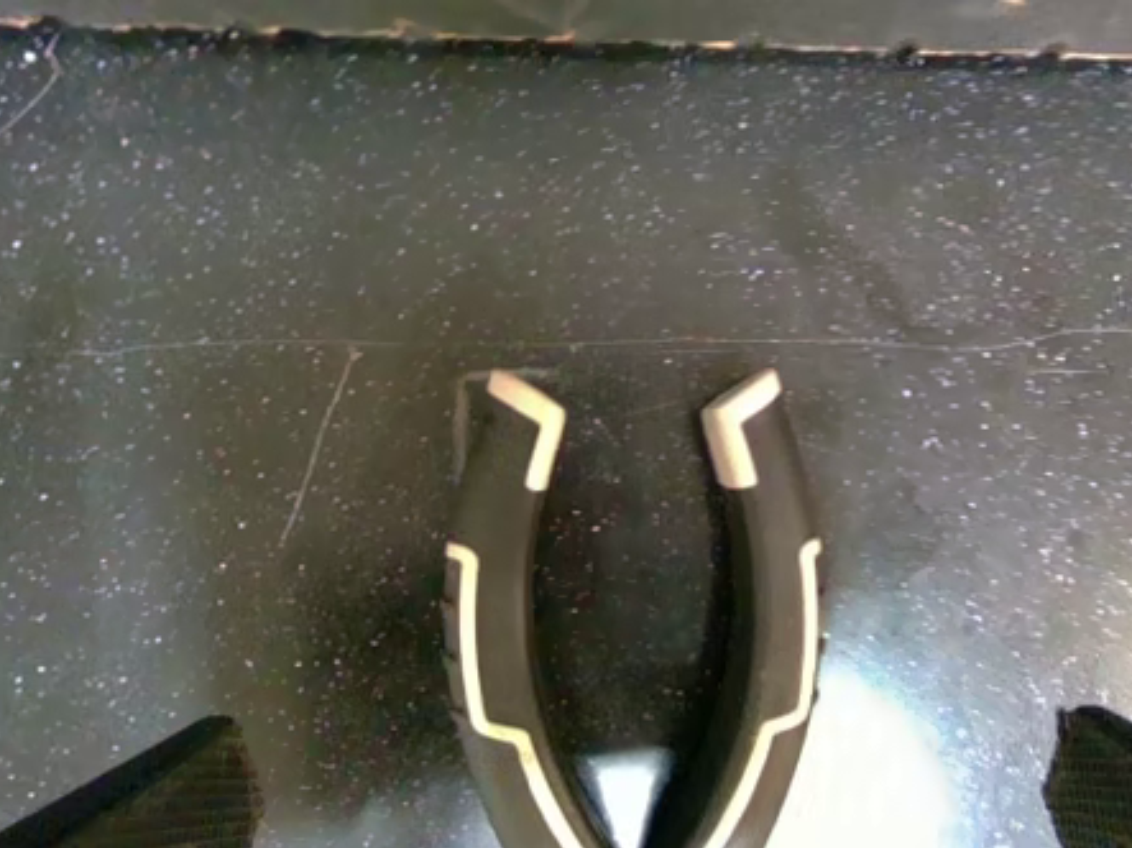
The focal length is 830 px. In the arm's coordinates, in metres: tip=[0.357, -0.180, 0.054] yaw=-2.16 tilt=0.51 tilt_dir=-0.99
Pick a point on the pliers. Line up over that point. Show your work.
Pliers: at (494, 637)
Spot straight below the gripper: (600, 681)
Gap right in the picture ~ -0.017 m
Gap up in the picture ~ 0.011 m
Picture right, in the arm's axes = (cos(yaw), sin(yaw)) = (cos(-2.16), sin(-2.16)) = (-0.556, -0.831)
Picture up, in the arm's axes = (-sin(yaw), cos(yaw)) = (0.831, -0.556)
Move = gap right * picture right + gap up * picture up = -0.017 * (-0.556, -0.831) + 0.011 * (0.831, -0.556) = (0.019, 0.008) m
Goal = tip + move = (0.357, -0.180) + (0.019, 0.008) = (0.376, -0.172) m
Distance to move = sqrt(0.019**2 + 0.008**2) = 0.021 m
Lined up before the move (within 0.02 m)? 0.021 >= 0.02, so no
